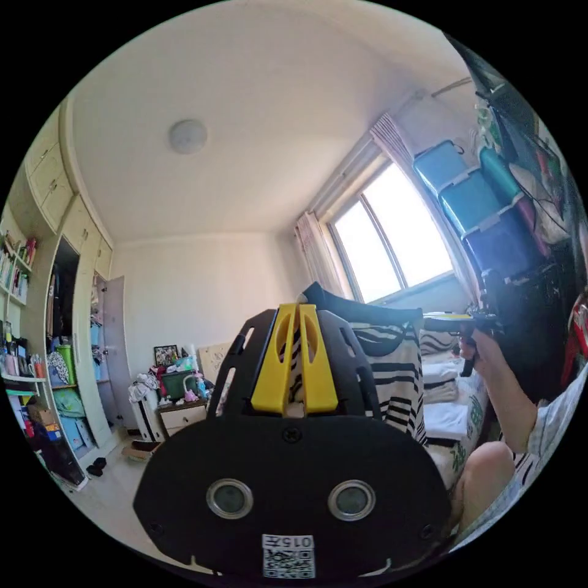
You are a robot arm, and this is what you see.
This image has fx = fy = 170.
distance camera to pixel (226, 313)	2.48 m
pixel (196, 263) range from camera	2.50 m
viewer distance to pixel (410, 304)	1.67 m
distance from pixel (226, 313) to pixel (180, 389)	1.27 m
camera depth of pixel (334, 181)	2.23 m
